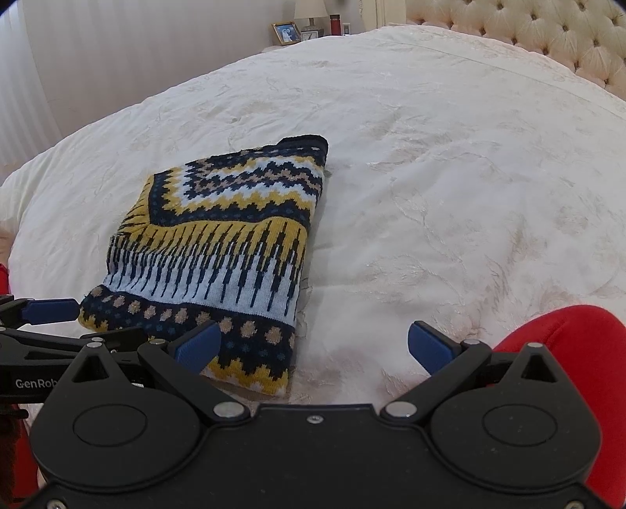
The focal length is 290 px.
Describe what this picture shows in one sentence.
A folded knit garment with a navy, yellow and white pattern lies on a bed with a white cover, with black gripper jaws with blue tips in the foreground.

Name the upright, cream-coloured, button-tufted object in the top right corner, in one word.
Headboard

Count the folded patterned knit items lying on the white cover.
There is one folded patterned knit item.

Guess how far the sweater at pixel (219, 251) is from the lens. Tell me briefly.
The sweater at pixel (219, 251) is at a depth of 21.8 centimeters.

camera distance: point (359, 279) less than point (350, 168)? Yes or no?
yes

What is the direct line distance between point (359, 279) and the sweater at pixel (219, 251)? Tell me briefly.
From point (359, 279) to the sweater at pixel (219, 251) it is 11.2 centimeters.

